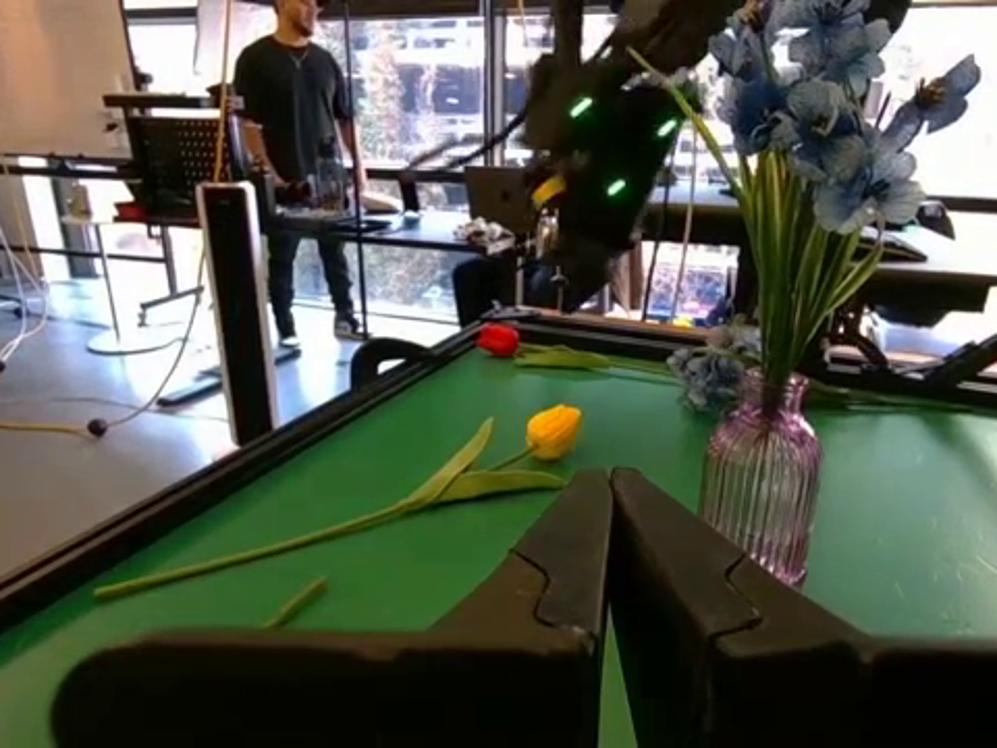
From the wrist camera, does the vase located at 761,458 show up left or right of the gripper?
right
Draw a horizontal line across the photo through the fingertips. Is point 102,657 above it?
no
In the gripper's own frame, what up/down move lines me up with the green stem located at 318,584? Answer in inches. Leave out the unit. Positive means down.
6.9
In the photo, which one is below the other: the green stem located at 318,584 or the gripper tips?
the green stem located at 318,584
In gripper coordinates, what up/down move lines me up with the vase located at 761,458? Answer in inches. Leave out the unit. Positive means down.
3.9
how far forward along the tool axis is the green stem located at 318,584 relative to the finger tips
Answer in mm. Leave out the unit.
211
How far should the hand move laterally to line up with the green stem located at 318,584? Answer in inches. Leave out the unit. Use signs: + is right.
-5.4
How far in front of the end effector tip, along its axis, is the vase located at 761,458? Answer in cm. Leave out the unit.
21.5
